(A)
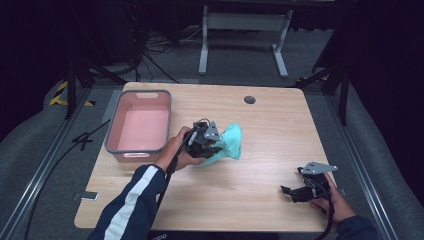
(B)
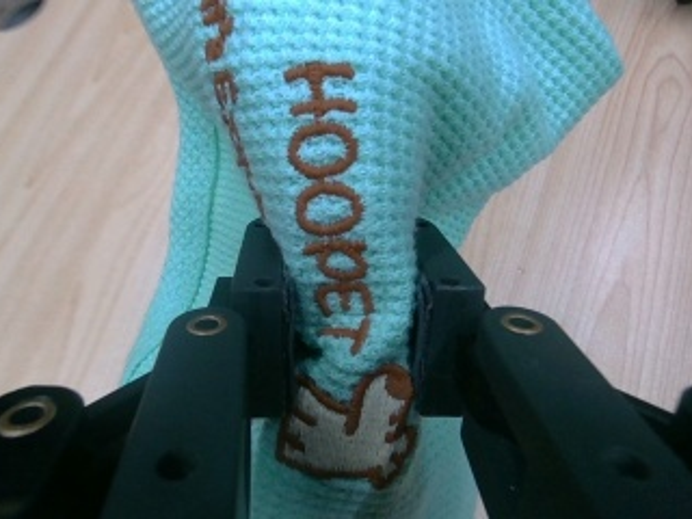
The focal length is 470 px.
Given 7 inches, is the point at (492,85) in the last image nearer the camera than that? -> Yes
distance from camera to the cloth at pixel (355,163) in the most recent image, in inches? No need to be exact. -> 3 inches
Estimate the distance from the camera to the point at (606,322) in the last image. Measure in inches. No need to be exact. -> 8 inches
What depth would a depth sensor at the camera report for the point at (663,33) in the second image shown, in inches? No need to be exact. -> 10 inches
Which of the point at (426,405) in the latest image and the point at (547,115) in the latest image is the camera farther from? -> The point at (547,115) in the latest image
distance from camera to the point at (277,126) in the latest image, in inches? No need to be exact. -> 3 inches
